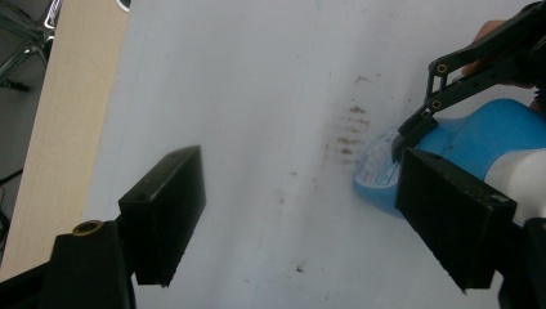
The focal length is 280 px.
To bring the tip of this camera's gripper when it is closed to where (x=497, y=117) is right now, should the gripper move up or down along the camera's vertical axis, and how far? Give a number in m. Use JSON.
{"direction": "up", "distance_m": 0.027}

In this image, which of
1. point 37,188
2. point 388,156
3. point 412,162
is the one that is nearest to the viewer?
point 412,162

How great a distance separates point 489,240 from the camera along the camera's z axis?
0.065 m

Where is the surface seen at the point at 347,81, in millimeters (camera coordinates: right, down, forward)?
(78, -77, 295)

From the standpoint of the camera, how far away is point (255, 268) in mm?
299

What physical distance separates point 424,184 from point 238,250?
0.249 meters

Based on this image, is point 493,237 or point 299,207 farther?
point 299,207

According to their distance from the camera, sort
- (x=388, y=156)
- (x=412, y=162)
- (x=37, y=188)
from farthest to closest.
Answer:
(x=37, y=188), (x=388, y=156), (x=412, y=162)

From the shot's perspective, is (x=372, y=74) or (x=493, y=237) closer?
(x=493, y=237)

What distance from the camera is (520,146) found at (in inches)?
5.41

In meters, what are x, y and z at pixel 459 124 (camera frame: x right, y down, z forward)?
(0.113, -0.019, 0.168)

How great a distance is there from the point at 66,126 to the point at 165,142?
0.132m

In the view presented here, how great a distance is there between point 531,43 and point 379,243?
213 millimetres

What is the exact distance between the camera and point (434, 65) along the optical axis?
17.4 centimetres

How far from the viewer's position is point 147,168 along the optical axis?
0.994 feet

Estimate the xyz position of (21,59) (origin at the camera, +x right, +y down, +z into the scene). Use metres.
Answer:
(-0.874, -0.330, 0.963)

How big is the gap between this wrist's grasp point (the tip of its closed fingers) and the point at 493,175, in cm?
9.8

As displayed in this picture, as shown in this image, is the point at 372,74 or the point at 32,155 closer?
the point at 372,74

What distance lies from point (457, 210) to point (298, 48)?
0.260m

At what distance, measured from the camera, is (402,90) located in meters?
0.293

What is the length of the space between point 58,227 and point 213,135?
0.720 ft

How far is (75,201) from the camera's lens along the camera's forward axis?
32.8cm

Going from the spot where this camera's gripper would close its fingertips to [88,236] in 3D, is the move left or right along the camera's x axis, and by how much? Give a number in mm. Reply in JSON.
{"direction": "left", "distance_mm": 52}

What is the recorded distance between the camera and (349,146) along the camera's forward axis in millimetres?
296

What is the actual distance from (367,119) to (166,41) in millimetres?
231

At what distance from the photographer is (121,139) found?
0.998 ft

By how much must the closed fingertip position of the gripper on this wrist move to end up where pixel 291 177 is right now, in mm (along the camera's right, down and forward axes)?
(10, 16, 184)
